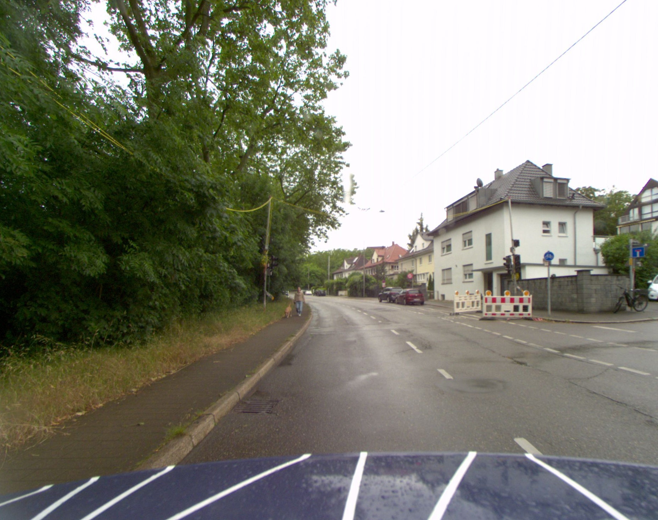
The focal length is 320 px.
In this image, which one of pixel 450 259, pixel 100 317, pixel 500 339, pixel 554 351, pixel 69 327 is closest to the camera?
pixel 69 327

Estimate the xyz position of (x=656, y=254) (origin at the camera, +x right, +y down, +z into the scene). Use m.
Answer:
(20.32, -0.37, 17.87)

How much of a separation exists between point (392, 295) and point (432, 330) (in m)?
21.0

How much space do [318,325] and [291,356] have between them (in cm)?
682

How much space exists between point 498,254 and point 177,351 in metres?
23.3

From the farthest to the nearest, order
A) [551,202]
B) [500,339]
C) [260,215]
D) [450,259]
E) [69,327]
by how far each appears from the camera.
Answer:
[450,259] > [551,202] > [260,215] > [500,339] > [69,327]

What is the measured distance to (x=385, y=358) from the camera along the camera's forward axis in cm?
737

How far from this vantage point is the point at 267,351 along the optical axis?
8.12m

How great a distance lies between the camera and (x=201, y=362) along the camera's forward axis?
7.06 m

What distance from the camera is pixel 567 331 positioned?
32.5 ft

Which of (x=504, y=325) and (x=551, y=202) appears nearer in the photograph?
(x=504, y=325)

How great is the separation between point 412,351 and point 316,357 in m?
2.46

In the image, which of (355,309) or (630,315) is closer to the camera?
(630,315)

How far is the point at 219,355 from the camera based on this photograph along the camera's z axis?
783 cm

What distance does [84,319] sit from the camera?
21.4 ft

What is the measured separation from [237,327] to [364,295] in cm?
4565

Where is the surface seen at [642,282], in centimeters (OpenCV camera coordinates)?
(2005, 137, 1839)

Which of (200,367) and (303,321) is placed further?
(303,321)

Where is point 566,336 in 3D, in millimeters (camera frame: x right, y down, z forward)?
(7499, 2395, 9161)

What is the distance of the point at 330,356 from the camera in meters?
7.96

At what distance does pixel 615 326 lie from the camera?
1050 cm

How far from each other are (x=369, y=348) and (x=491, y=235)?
21.1 m

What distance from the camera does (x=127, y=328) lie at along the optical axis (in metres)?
7.47
